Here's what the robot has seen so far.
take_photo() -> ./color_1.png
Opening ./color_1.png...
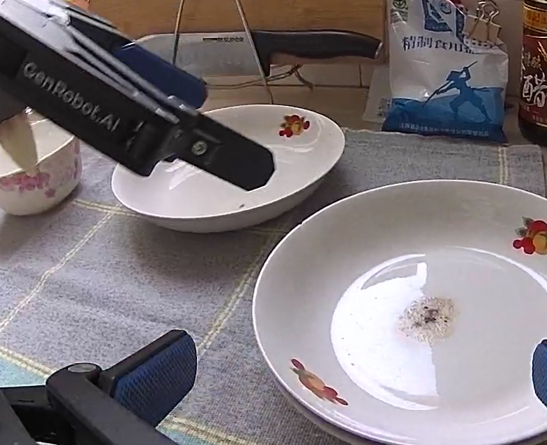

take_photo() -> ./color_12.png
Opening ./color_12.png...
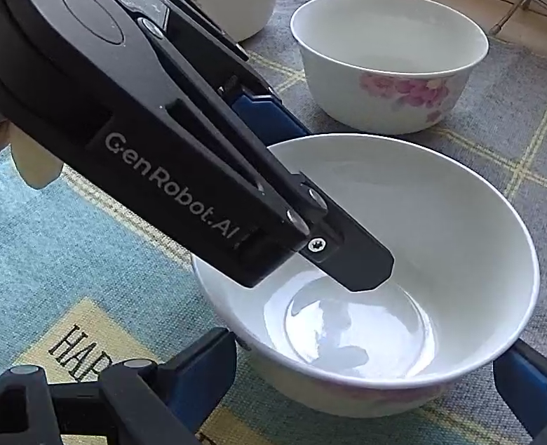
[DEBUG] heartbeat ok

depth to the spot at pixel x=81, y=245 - 23 cm
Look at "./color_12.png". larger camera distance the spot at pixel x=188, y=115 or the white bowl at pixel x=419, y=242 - The white bowl at pixel x=419, y=242
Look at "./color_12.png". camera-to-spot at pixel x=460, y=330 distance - 15 cm
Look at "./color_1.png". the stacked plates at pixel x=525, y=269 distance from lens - 26 cm
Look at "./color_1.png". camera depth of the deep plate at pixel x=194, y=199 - 41 cm
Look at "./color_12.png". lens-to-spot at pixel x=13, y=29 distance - 8 cm
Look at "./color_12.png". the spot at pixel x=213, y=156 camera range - 10 cm
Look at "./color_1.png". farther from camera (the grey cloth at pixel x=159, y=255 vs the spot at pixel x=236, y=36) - The spot at pixel x=236, y=36
